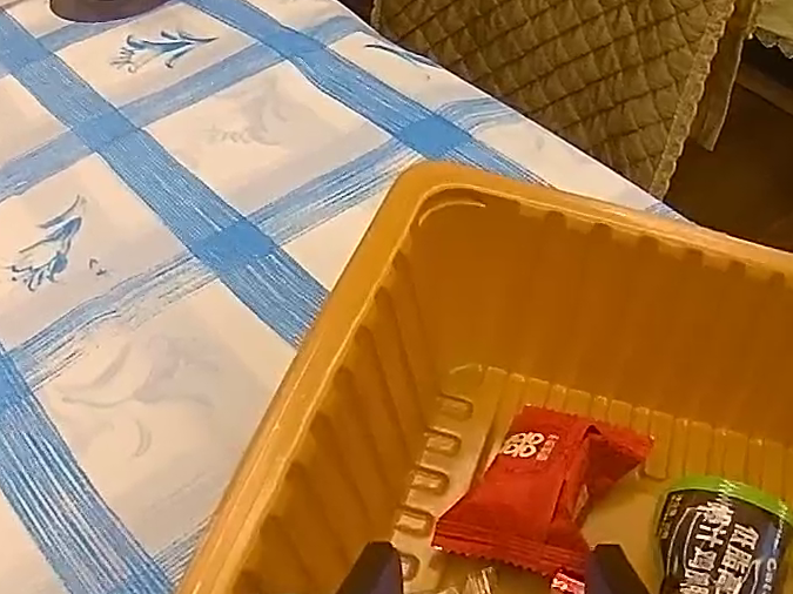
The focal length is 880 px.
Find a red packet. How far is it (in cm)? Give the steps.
Location: (556, 461)
Opposite edges: (502, 561), (581, 417)
Apparent size = √((581 − 502)² + (561 − 417)²) = 164 px
Real size ≈ 5.2 cm
Distance = focal length × real size / apparent size = 880 × 5.2 / 164 = 27.9 cm
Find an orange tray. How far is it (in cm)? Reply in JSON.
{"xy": [484, 298], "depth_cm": 30.3}
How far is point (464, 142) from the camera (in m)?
0.406
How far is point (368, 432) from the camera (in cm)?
24.9
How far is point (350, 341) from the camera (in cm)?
23.6
